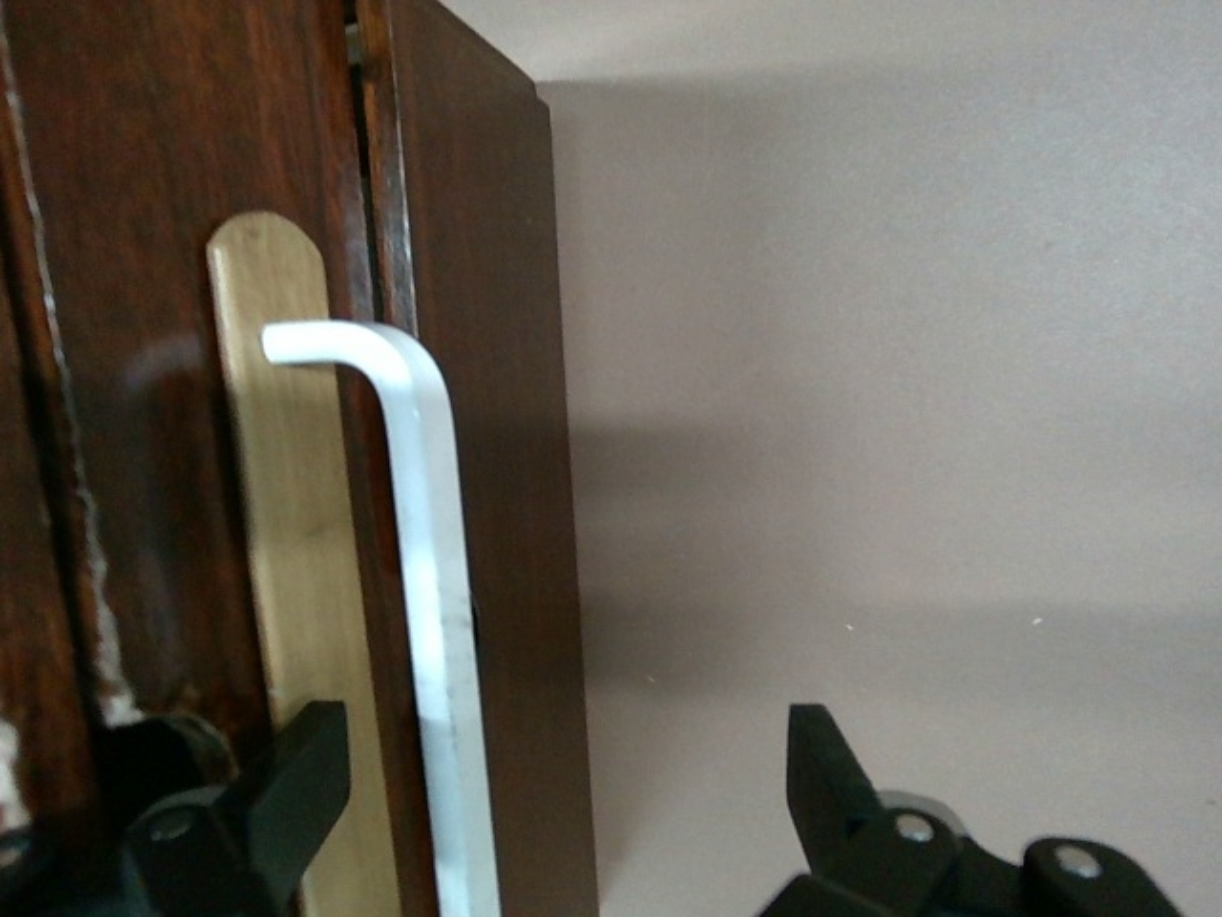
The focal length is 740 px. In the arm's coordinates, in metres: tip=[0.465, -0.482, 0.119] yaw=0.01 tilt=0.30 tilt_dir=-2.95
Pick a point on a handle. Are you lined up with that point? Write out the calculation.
Handle: at (405, 377)
Going straight down, the gripper lands at: (688, 578)
Error right in the image ~ -0.021 m
Error up in the image ~ 0.083 m
Image right, in the arm's axes = (cos(yaw), sin(yaw)) = (cos(0.01), sin(0.01)) = (1.000, 0.010)
Image up, in the arm's axes = (-sin(yaw), cos(yaw)) = (-0.010, 1.000)
Move = error right * image right + error up * image up = -0.021 * (1.000, 0.010) + 0.083 * (-0.010, 1.000) = (-0.022, 0.083) m
New position = tip + move = (0.465, -0.482) + (-0.022, 0.083) = (0.443, -0.399) m
Distance to move = sqrt((-0.022)**2 + 0.083**2) = 0.086 m
Lined up (within 0.02 m)? 0.086 >= 0.02, so no
